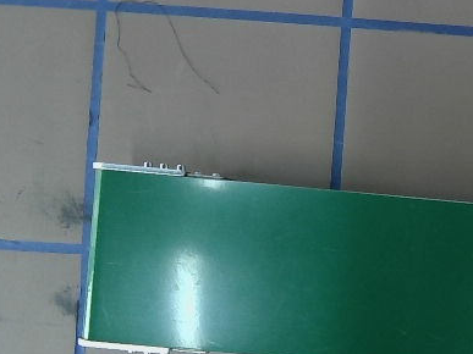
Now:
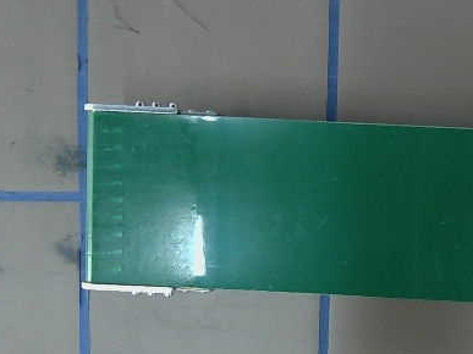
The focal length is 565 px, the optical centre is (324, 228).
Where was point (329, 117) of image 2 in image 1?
[333, 184]
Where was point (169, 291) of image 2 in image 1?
[165, 351]
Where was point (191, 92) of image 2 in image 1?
[198, 151]
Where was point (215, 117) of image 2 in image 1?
[221, 181]
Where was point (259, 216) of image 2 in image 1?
[259, 280]
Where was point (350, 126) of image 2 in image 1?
[353, 195]
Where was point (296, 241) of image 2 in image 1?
[294, 306]
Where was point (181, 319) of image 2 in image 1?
out of view
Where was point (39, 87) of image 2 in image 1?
[50, 140]
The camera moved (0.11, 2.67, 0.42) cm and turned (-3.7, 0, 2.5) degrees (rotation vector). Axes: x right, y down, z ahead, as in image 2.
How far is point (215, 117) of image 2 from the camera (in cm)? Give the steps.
Same point in image 1: (221, 181)
Lens distortion: small
With the camera's turn undone = (221, 181) rotated by (3.7, 0, -2.5) degrees = (217, 149)
Shift in y = 149 - 117 = 32 px
Pixels from centre = 149 - 228 = -79 px
Depth = (focal length * move down - pixels from centre * move ahead) / shift = (565 * 2.67 - (-79) * 0.42) / 32 = (1508.55 - (-33.18)) / 32 = 1541.73 / 32 = 48.2 cm
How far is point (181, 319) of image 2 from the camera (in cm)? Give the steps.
Same point in image 1: out of view, so can't triangulate
Depth ~ 56.6 cm
